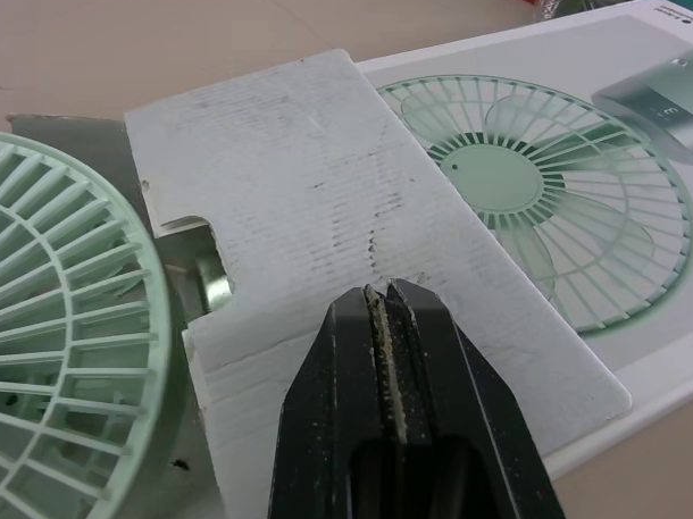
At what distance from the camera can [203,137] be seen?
0.449 ft

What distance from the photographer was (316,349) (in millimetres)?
83

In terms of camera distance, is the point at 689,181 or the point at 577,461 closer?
the point at 577,461

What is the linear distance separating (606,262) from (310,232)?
75mm

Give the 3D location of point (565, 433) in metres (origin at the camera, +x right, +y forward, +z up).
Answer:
(0.042, 0.087, -0.034)

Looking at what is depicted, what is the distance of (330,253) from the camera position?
11.3 centimetres

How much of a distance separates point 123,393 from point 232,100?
0.097 meters

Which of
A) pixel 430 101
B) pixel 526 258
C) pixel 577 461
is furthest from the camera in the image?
pixel 430 101

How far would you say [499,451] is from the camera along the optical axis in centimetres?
5.8

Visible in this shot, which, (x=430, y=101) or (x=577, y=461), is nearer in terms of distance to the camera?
(x=577, y=461)

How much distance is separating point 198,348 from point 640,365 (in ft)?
0.310

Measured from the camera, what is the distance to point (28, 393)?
8.7 cm

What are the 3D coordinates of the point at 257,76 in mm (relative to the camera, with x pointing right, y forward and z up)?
(-31, 152, 63)

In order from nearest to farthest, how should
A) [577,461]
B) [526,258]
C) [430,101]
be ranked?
[577,461], [526,258], [430,101]

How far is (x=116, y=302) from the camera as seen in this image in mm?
103

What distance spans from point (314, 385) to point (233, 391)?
0.093 feet

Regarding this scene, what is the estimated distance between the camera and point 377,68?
16.3 cm

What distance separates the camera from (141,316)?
102mm

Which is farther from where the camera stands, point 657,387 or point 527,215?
point 527,215

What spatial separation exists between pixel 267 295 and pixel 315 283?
12mm

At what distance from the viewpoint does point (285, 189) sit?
126 mm

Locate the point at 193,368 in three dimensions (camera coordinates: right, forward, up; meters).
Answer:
(-0.032, 0.092, -0.023)

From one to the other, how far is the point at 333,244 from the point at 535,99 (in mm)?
92
